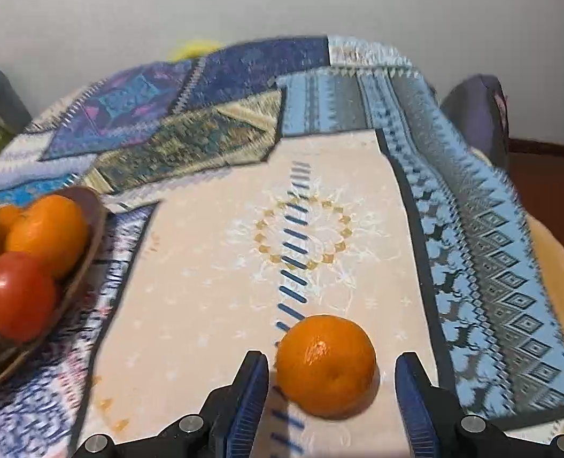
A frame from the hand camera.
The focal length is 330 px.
[INFO] depth gap the counter at (211, 302) vs the loose mandarin at (327, 366): 55 mm
[INFO] pixel (372, 206) depth (from camera): 192 mm
[INFO] more distant of pixel (144, 402) / pixel (349, 142): pixel (349, 142)
[INFO] pixel (354, 9) depth from viewpoint: 1013 mm
[INFO] pixel (252, 140) camera distance: 323 mm
